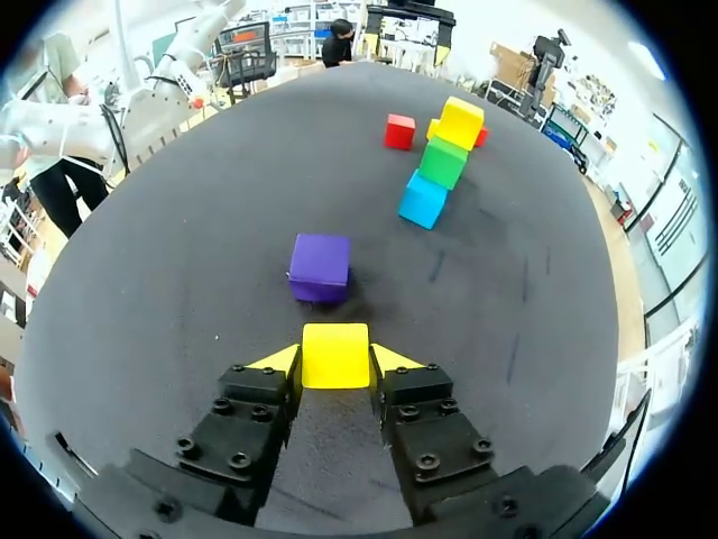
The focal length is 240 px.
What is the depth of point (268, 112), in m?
0.287
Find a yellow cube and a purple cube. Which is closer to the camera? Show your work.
Yellow cube: pixel (334, 348), depth ≈ 10.0 cm
Purple cube: pixel (320, 258), depth ≈ 12.4 cm
Comparison: 10.0 < 12.4
Closer: yellow cube
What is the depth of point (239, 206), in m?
0.182
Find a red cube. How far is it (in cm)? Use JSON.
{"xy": [399, 126], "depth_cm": 21.8}
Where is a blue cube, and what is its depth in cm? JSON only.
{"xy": [424, 197], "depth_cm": 16.2}
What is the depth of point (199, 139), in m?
0.253
